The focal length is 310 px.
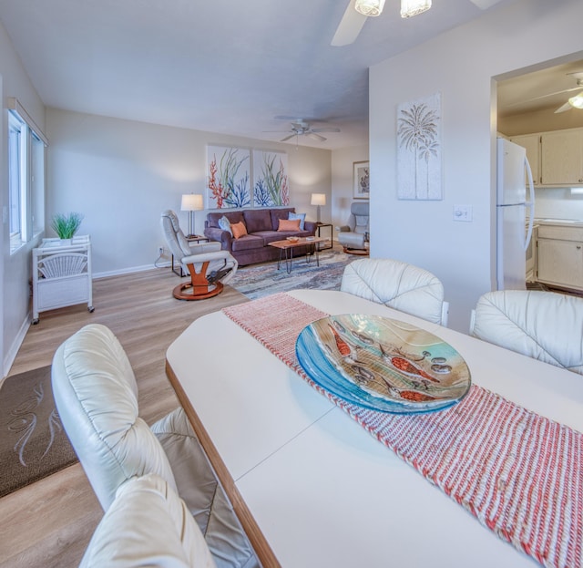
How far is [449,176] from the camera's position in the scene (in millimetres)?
2482

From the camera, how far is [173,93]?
3.78 metres

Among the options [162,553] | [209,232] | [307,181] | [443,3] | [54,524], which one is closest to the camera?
[162,553]

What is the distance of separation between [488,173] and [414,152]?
25.3 inches

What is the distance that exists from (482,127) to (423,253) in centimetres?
103

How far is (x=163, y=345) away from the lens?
2732mm

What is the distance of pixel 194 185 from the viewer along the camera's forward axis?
5906mm

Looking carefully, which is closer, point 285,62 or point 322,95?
point 285,62

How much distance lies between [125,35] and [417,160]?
2598mm

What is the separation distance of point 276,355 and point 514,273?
2505 millimetres

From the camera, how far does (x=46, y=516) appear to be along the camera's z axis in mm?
1273

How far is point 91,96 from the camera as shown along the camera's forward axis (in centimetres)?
390

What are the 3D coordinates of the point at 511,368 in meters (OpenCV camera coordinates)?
(0.69, 0.27, 0.96)

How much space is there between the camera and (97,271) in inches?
197

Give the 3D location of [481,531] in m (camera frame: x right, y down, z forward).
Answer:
(0.32, 0.41, 0.52)

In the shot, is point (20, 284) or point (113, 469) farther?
point (20, 284)

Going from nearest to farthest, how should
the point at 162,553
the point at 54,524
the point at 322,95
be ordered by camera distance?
the point at 162,553
the point at 54,524
the point at 322,95

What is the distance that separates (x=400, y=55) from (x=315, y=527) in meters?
3.40

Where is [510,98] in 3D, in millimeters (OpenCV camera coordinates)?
(2534, -2149, 3564)

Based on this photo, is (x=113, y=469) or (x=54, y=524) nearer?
(x=113, y=469)

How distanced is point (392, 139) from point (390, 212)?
664 mm

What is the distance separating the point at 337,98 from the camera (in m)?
4.08

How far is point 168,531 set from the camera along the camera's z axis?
0.40 metres
